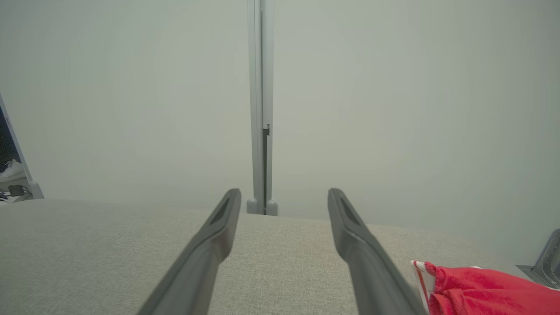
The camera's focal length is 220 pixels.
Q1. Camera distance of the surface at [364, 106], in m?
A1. ~0.596 m

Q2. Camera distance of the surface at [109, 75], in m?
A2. ~0.676 m

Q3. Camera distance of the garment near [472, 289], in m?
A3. ~0.201 m

